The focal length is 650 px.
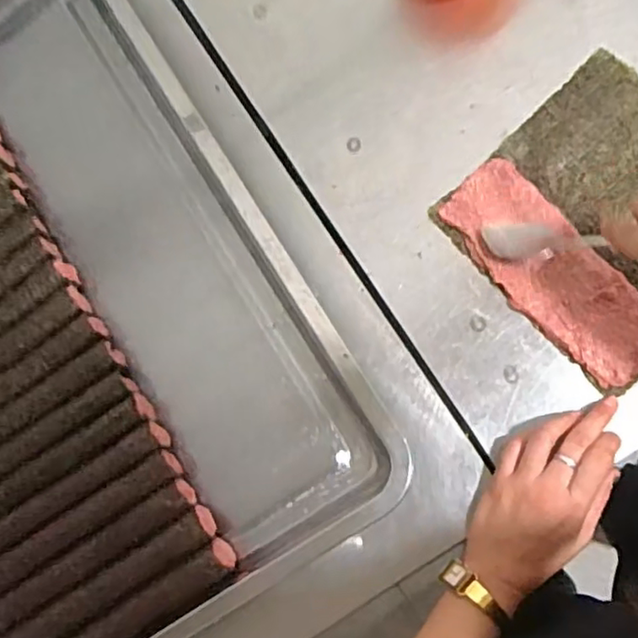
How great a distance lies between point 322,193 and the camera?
1.749 ft

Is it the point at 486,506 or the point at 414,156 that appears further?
the point at 414,156

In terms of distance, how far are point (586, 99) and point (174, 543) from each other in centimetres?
46.2

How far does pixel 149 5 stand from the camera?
0.61 meters

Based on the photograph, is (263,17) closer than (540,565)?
No

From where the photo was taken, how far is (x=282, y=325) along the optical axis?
0.53 metres

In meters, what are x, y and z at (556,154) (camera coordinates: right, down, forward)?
(0.182, -0.121, 0.497)

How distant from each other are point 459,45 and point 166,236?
28.5 centimetres

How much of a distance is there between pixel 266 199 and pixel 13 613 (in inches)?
15.47

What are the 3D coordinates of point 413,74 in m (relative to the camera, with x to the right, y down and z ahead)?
(0.079, -0.193, 0.546)

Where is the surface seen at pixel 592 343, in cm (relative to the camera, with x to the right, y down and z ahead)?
(19.8, 2.0, 45.2)

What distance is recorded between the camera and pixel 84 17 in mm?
621

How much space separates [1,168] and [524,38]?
0.44m

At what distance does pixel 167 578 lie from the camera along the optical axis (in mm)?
492

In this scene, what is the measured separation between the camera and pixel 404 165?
0.53 metres

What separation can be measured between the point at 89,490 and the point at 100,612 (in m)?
0.10

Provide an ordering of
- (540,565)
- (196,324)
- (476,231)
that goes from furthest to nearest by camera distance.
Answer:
(196,324) > (476,231) > (540,565)

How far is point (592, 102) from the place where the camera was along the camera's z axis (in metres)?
0.50

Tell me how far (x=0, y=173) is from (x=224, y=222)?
0.20m

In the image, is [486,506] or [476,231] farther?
[476,231]

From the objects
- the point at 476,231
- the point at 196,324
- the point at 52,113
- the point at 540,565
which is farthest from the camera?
the point at 52,113

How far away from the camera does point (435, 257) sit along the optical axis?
0.51 metres

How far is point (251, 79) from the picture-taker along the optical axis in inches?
22.29
